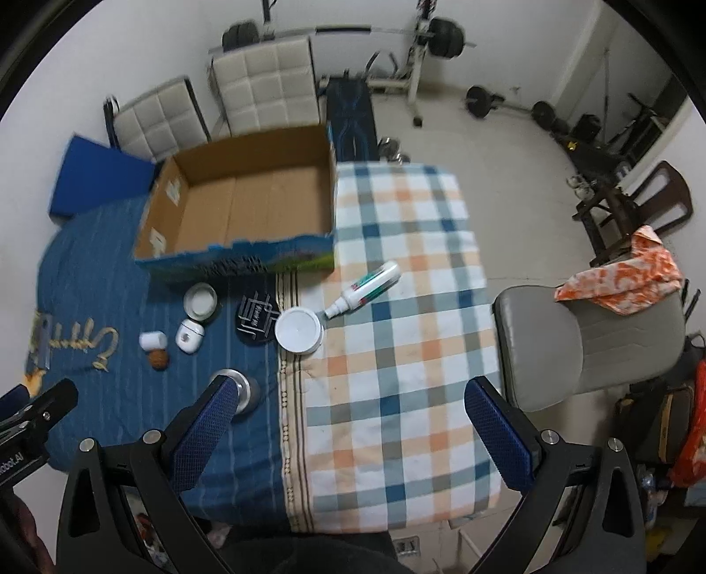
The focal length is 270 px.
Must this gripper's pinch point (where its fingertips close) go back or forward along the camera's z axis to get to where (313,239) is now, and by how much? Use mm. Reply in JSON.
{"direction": "forward", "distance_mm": 240}

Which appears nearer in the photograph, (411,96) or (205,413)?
(205,413)

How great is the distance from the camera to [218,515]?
312mm

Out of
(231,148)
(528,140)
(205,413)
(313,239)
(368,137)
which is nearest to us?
(205,413)

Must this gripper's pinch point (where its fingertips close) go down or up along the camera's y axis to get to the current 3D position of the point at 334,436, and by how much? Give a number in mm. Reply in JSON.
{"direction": "down", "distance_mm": 171}

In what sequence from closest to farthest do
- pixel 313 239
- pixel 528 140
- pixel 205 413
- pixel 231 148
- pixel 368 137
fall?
pixel 205 413 < pixel 313 239 < pixel 231 148 < pixel 368 137 < pixel 528 140

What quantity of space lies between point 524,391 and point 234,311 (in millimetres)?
789

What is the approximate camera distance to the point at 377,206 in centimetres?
50.9

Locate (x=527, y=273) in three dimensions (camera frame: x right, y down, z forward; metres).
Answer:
(0.965, -0.147, 1.260)

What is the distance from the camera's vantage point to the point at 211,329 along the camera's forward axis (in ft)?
1.41

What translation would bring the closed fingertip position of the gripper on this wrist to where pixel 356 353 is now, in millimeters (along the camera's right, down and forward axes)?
(7, 45, 293)

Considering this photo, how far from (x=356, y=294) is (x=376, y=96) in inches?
84.89

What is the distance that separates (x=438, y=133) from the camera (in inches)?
63.88

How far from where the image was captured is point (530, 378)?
0.67 m

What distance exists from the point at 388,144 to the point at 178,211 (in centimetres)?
132.2

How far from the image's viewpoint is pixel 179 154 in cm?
44.6

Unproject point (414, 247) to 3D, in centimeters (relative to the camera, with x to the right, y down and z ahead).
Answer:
(11.5, -9.7, 48.0)

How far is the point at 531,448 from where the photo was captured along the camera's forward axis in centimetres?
6.2

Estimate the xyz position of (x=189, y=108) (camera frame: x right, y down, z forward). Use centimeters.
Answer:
(-63.5, -75.1, 72.1)

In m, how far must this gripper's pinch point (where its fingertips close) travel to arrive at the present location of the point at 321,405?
0.30

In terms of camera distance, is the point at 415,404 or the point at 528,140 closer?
the point at 415,404

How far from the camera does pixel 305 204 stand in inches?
19.70

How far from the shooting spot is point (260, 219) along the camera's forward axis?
0.49 m

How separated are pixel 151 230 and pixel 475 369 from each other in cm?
63.3

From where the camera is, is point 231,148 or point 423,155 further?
point 423,155

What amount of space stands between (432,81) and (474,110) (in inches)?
17.70

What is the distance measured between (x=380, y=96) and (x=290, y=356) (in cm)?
227.9
